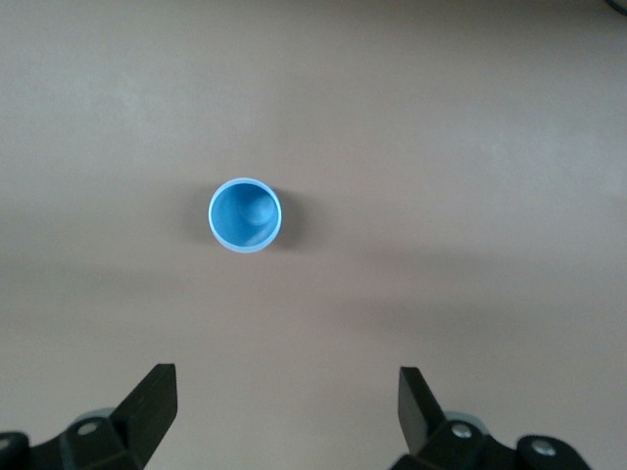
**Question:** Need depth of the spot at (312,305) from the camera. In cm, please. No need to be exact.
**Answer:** The depth is 53 centimetres.

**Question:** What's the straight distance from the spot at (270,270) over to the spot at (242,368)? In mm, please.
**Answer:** Estimated: 151 millimetres.

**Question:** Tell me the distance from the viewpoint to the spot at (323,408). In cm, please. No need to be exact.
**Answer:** Its depth is about 56 centimetres.

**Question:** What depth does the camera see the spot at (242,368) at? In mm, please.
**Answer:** Maybe 543 millimetres.

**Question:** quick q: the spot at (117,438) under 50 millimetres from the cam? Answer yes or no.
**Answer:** no

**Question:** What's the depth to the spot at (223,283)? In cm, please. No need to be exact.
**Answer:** Looks like 52 centimetres.

